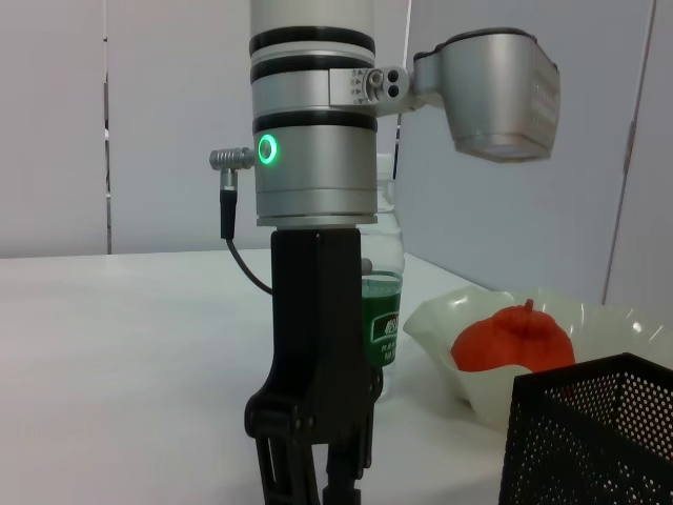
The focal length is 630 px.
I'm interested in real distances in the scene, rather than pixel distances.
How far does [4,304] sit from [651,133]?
616mm

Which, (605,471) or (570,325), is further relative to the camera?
(570,325)

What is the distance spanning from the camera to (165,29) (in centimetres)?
79.8

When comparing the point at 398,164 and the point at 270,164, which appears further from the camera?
the point at 398,164

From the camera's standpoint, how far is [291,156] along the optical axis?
0.234 metres

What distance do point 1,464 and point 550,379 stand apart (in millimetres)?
298

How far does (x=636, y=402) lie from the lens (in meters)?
0.289

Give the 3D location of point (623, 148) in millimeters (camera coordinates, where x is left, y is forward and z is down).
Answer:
(-262, 604, -99)

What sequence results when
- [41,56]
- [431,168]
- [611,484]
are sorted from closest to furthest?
1. [611,484]
2. [41,56]
3. [431,168]

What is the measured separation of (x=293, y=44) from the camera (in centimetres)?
23.0

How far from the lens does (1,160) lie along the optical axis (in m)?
0.765

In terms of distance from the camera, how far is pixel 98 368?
48.7 cm

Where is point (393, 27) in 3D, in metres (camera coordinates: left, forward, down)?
(-0.071, 0.907, -0.320)

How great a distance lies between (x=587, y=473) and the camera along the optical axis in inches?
8.86

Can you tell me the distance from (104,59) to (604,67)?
0.568 metres

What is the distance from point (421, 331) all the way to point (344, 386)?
0.772 ft

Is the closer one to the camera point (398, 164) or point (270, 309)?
point (270, 309)

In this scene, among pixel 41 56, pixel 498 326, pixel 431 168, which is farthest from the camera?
pixel 431 168

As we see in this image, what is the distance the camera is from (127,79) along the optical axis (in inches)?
31.40

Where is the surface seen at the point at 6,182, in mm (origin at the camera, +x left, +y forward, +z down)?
(405, 773, -86)

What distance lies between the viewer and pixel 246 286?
2.369 feet

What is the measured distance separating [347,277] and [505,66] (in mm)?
94

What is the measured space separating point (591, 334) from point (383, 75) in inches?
14.92
